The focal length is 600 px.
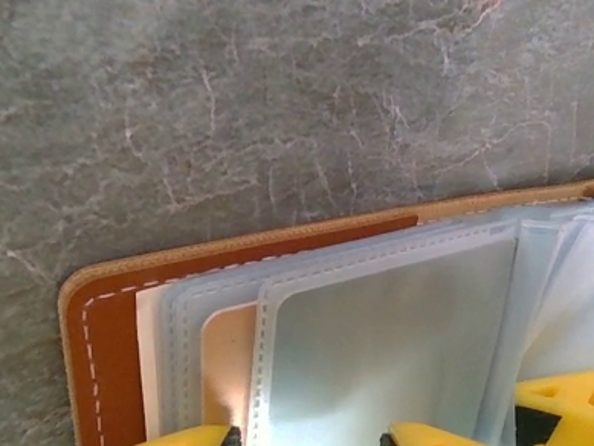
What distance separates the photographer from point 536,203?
118 millimetres

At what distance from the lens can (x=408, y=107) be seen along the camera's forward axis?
95mm

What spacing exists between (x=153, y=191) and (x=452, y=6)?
0.053 meters

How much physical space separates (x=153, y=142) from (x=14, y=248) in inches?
0.83

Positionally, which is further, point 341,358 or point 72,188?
point 341,358

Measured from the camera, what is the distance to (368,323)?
0.103 meters

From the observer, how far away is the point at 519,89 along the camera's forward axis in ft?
0.348

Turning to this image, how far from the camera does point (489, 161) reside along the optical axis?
11.0 cm

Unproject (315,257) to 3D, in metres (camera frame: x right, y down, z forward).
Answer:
(0.003, 0.005, 0.094)

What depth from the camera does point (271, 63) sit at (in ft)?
0.263

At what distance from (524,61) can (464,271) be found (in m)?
0.038

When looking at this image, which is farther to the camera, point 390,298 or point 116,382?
point 390,298

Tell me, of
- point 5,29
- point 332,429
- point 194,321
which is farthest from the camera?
point 332,429

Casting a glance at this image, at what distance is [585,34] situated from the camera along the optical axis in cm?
10.9

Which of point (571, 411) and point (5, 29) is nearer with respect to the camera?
point (5, 29)

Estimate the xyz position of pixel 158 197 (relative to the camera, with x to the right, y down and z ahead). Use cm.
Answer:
(-1.8, -0.3, 8.0)

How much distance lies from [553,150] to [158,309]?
0.083 metres

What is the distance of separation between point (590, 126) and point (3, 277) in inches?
4.31

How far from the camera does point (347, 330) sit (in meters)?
0.101

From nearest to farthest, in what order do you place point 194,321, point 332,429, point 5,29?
point 5,29 < point 194,321 < point 332,429

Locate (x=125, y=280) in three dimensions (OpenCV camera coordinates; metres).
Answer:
(-0.023, 0.008, 0.079)

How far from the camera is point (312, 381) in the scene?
0.331 feet
